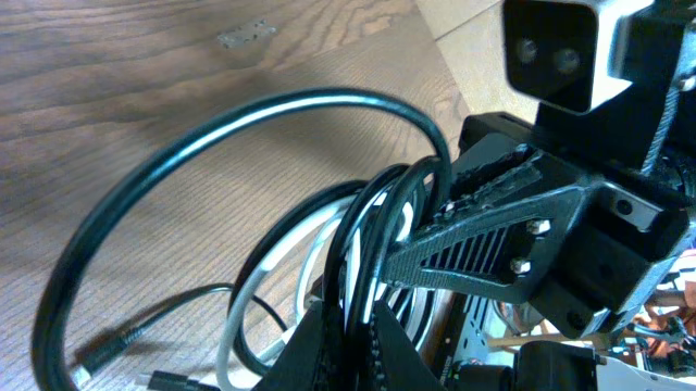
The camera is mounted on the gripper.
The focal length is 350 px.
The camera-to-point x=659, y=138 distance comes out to 0.13 metres.
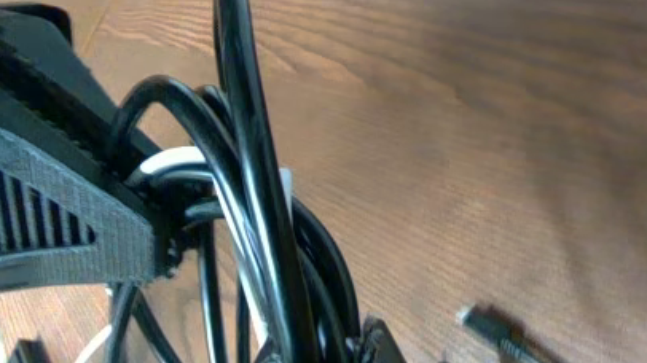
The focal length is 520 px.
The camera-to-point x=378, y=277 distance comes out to 0.31 metres.
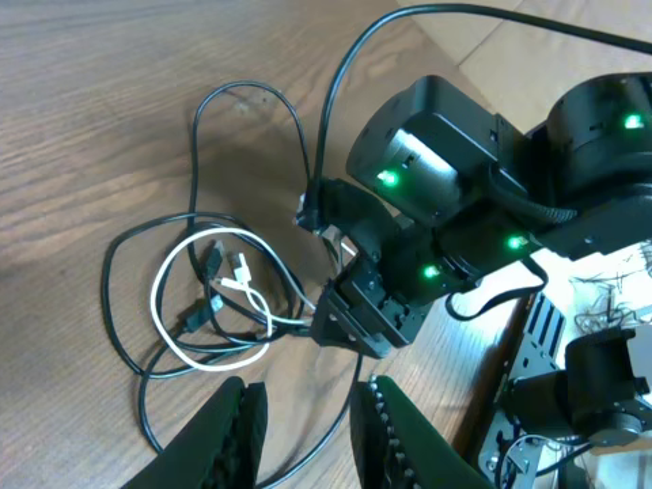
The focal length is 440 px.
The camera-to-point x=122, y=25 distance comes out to 0.47 metres.
